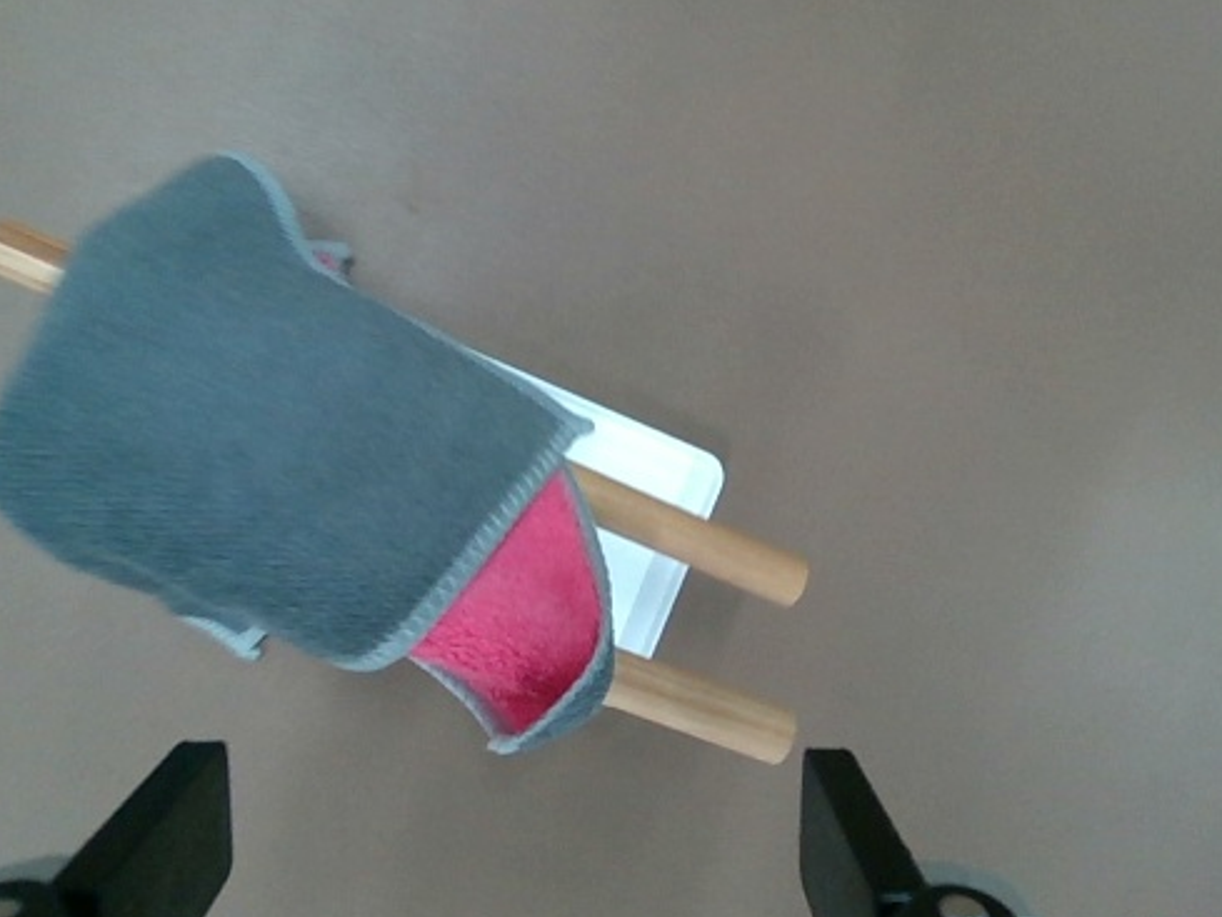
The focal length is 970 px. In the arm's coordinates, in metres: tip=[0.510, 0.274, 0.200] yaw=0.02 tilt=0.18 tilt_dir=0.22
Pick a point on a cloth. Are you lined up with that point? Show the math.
Cloth: at (273, 453)
Where the gripper would land: (485, 642)
Offset right in the picture: about -0.048 m
Offset up in the picture: about 0.048 m
Picture right, in the arm's axes = (cos(yaw), sin(yaw)) = (cos(0.02), sin(0.02)) = (1.000, 0.020)
Picture up, in the arm's axes = (-sin(yaw), cos(yaw)) = (-0.020, 1.000)
Move = offset right * picture right + offset up * picture up = -0.048 * (1.000, 0.020) + 0.048 * (-0.020, 1.000) = (-0.049, 0.047) m
Target = tip + move = (0.510, 0.274) + (-0.049, 0.047) = (0.461, 0.321) m
Distance to move = sqrt((-0.049)^2 + 0.047^2) = 0.068 m
Lined up (within 0.02 m)? 0.068 >= 0.02, so no
